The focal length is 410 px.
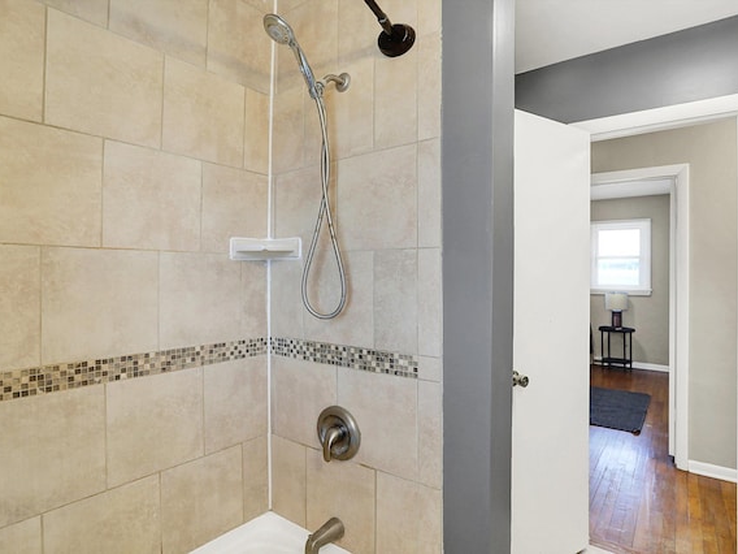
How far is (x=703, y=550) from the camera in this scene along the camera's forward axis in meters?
2.19

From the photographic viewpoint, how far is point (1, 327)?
101cm

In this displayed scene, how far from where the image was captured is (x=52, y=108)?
1.08 metres

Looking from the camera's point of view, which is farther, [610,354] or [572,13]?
[610,354]

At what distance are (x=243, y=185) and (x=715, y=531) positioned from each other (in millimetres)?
3108

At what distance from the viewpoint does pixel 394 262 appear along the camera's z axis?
1.31 m

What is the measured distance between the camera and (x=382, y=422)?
133 cm

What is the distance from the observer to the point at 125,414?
123 centimetres

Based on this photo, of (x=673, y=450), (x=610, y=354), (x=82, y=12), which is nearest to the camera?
(x=82, y=12)

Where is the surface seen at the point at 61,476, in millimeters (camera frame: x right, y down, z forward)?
(-830, 539, 1101)

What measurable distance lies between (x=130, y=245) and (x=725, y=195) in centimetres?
369

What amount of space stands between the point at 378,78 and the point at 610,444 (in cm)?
359

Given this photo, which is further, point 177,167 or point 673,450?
point 673,450

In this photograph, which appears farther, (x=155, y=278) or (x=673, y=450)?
(x=673, y=450)

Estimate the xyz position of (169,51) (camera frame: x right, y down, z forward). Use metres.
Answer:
(-0.65, -0.73, 1.33)

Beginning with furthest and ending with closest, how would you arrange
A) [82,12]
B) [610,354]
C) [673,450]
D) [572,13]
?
1. [610,354]
2. [673,450]
3. [572,13]
4. [82,12]

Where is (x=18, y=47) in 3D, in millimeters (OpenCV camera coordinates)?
(-882, -577, 1025)

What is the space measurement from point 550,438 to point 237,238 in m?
1.62

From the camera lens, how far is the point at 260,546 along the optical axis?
1503 mm

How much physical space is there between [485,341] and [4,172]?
1.31 metres

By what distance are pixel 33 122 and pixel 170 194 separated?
1.26ft

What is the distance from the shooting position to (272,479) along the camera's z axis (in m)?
1.65

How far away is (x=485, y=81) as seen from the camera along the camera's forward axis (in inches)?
45.7
